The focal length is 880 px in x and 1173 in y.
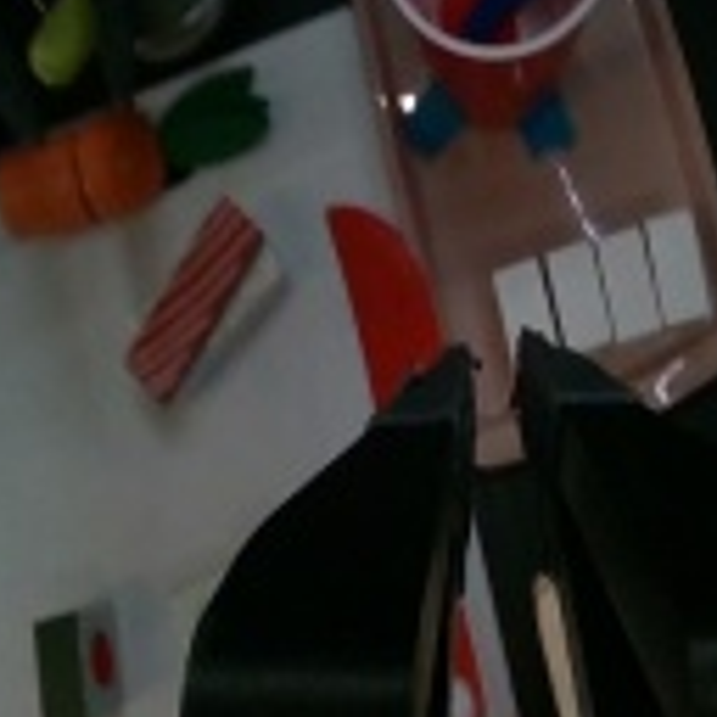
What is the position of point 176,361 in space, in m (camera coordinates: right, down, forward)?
(-0.082, 0.000, 0.412)

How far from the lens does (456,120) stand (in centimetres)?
42.3

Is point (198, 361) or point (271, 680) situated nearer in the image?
point (271, 680)

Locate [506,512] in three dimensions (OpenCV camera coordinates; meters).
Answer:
(0.069, 0.053, 0.406)

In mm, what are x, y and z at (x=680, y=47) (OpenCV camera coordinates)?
(158, -114, 413)

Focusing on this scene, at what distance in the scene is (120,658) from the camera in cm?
43.6

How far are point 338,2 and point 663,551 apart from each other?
1.315 ft

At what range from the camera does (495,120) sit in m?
0.398

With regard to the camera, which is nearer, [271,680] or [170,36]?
[271,680]

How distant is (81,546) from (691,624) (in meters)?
0.411

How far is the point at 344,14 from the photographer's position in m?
0.446

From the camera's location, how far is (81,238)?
464 mm

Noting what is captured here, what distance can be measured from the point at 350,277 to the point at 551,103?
11.6 cm

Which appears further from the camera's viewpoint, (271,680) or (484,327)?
(484,327)

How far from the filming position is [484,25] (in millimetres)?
364

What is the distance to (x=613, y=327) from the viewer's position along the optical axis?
14.49 inches

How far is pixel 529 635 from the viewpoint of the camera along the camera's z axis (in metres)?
0.398

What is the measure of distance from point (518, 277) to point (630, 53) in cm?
11.1

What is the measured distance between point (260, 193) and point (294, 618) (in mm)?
377

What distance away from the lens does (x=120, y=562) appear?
44.1 centimetres

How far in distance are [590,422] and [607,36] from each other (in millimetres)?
344
